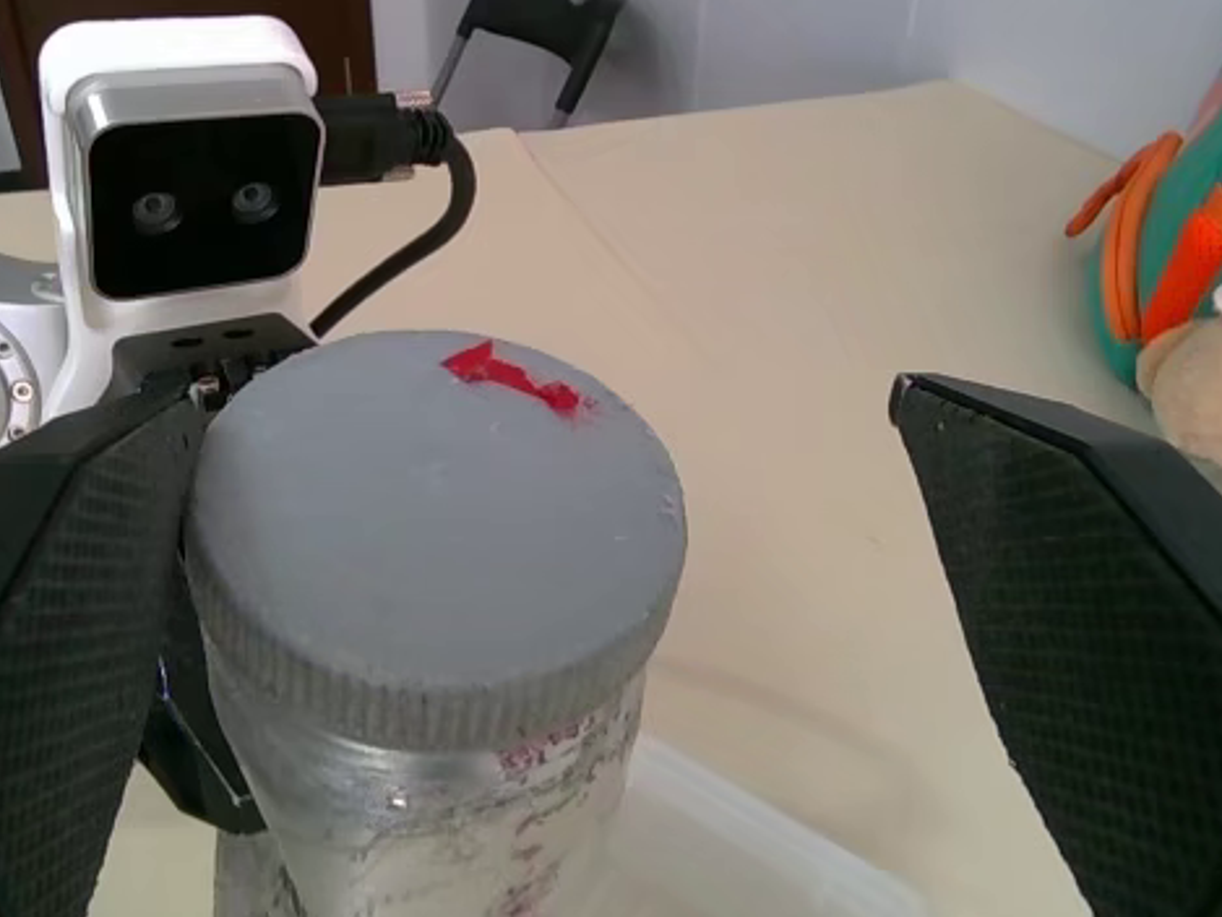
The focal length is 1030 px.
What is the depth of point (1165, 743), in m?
0.064
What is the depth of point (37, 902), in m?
0.063
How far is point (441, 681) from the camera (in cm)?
8.1
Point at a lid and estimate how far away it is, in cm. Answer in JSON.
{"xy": [431, 498], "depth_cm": 9.7}
